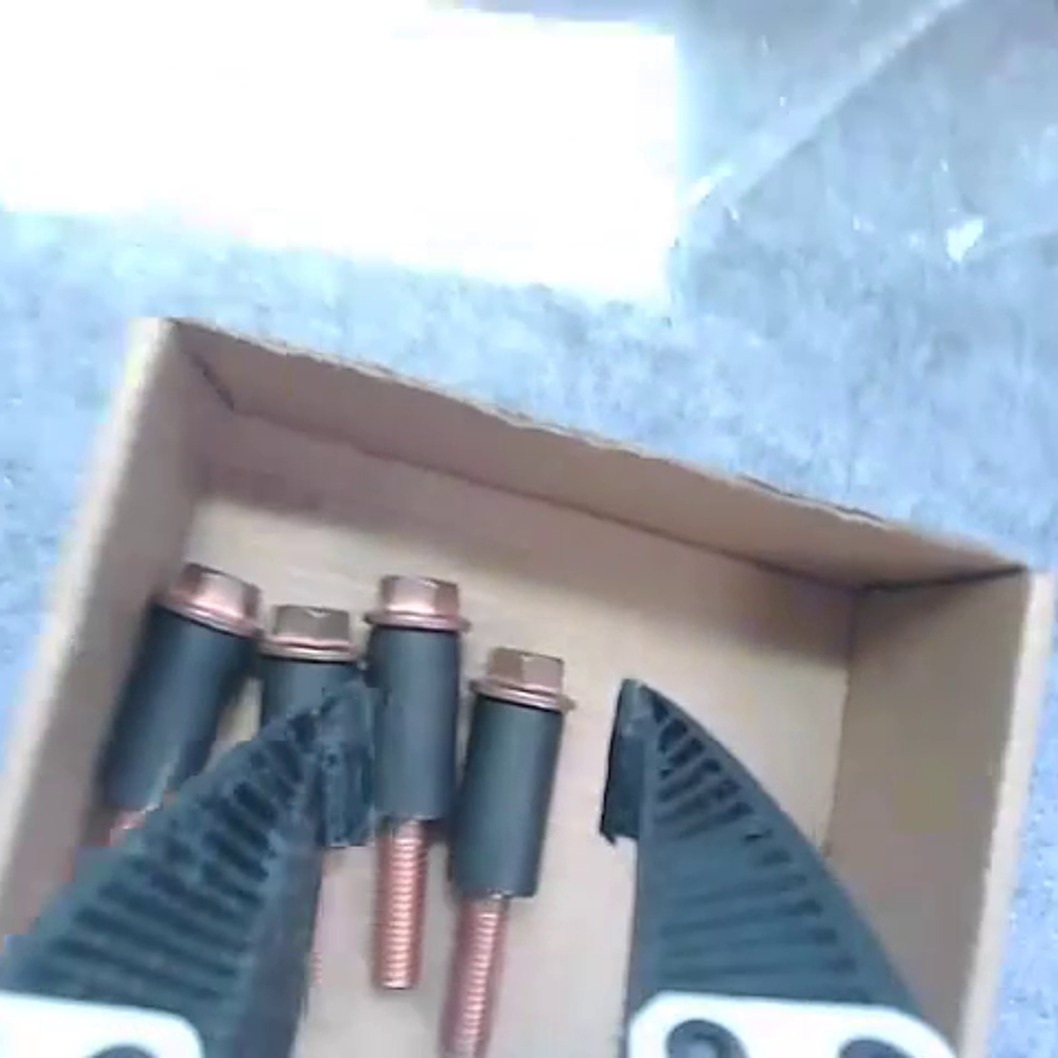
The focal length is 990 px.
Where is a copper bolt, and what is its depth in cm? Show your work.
Position in the image: (406, 838)
Edges: (398, 989), (404, 821)
Span in the image = √((404 - 398)² + (989 - 821)²) = 168 px
Physical span ≈ 3.1 cm
Depth = focal length · physical span / span in the image = 990 · 3.1 / 168 = 18.3 cm
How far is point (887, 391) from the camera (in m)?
0.217
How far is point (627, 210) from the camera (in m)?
0.214
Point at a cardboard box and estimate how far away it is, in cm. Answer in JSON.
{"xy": [860, 655], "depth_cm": 20.5}
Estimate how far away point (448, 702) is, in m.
0.182
